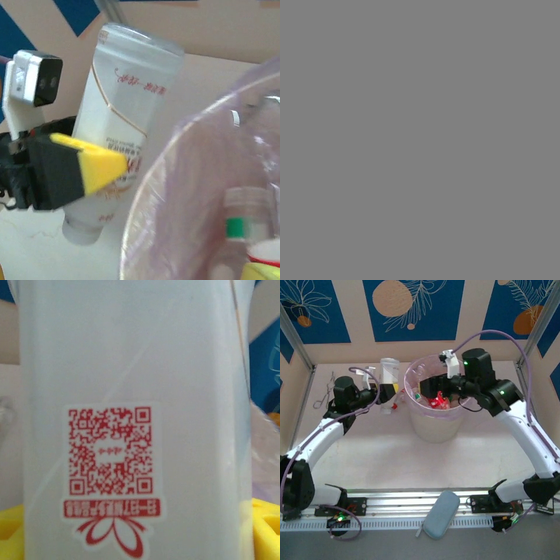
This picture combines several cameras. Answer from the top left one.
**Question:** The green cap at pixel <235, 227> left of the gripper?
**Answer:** no

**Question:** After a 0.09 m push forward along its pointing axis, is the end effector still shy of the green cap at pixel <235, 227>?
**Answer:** yes

